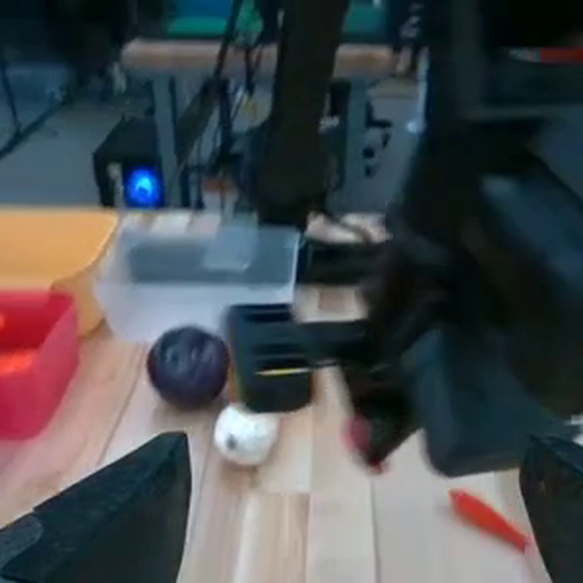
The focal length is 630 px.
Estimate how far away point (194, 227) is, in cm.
80.2
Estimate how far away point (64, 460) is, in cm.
47.4
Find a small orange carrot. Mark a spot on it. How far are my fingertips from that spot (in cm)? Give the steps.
Where the fingertips would meet: at (356, 465), depth ≈ 11.0 cm
Small orange carrot: at (471, 506), depth ≈ 42.6 cm
Ahead = object depth − fingertip depth = 42.6 − 11.0 = 31.6 cm
Right of the fingertips ≈ 10.7 cm
Down from the fingertips ≈ 8.4 cm
Total distance = √(ahead² + right² + down²) = √(31.6² + 10.7² + 8.4²) = 34.4 cm
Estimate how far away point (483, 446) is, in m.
0.24
